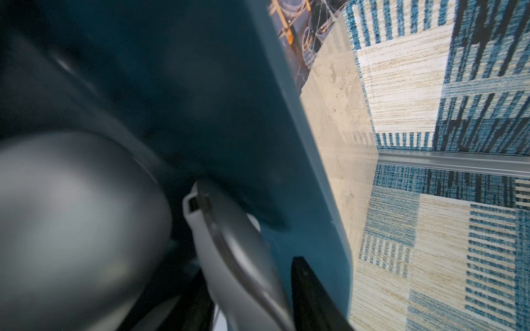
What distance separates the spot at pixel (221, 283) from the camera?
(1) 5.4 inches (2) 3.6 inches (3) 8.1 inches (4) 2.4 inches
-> (4) 2.4 inches
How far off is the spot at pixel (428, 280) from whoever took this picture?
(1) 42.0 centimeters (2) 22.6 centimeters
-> (1) 42.0 centimeters
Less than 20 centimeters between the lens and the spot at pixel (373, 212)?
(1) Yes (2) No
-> (2) No
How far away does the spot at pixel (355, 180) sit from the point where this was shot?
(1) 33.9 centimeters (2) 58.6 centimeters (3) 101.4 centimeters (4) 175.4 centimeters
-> (1) 33.9 centimeters
